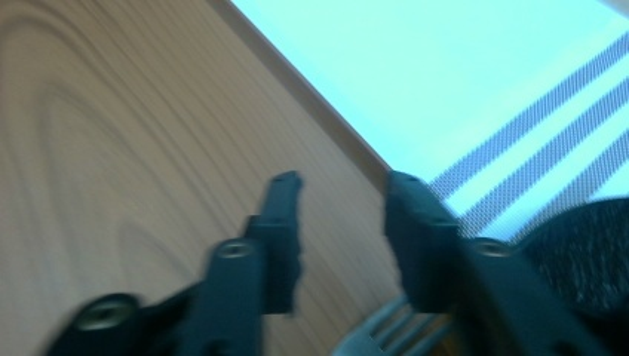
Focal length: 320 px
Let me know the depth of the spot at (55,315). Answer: 13.3 cm
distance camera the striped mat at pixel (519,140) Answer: 18.4 cm
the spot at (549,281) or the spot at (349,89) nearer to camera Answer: the spot at (549,281)
